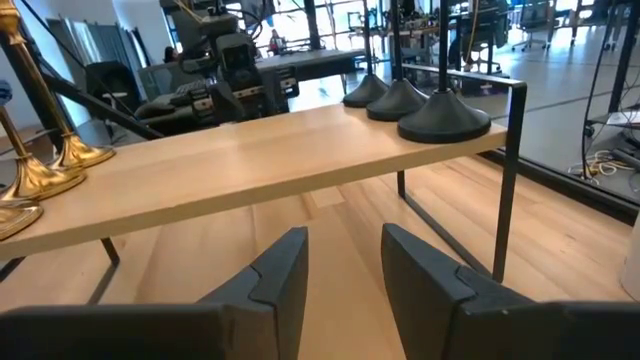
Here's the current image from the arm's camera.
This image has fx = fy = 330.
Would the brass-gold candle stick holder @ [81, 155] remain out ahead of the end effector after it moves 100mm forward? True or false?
true
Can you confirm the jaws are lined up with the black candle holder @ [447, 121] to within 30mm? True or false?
false
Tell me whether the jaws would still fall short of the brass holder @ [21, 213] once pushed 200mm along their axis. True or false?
false
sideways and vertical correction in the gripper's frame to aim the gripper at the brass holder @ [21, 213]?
left by 212mm; down by 41mm
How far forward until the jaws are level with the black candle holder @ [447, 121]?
138mm
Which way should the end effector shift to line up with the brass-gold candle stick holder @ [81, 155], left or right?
left
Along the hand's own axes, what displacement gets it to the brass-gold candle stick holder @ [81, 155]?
left by 242mm; down by 31mm; forward by 207mm
